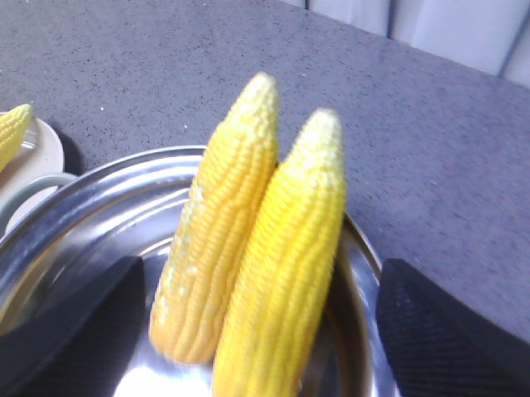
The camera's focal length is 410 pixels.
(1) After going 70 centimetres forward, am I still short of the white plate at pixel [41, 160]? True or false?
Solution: false
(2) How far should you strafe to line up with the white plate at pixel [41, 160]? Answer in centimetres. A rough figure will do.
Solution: Approximately 24 centimetres to the left.
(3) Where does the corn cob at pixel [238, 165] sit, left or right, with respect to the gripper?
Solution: For the corn cob at pixel [238, 165], it's left.
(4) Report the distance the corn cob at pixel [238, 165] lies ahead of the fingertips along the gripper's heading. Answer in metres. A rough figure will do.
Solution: 0.10 metres forward.
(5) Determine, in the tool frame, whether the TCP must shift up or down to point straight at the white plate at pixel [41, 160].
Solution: Move the gripper down.
